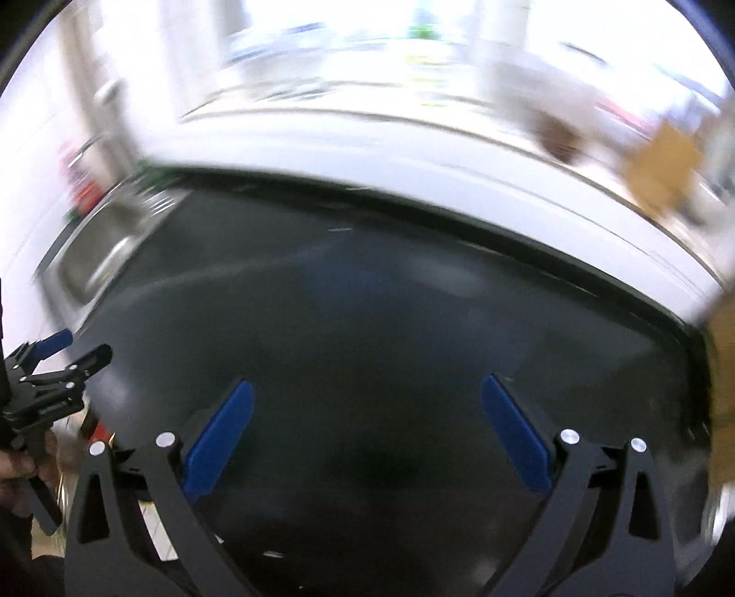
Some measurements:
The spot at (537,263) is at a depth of 37.9 centimeters.
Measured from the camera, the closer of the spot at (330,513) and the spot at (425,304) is the spot at (330,513).
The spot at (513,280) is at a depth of 37.4 centimeters.
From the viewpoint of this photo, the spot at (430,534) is 21.2 centimeters away.
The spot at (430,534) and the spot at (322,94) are 60.0 centimeters apart.
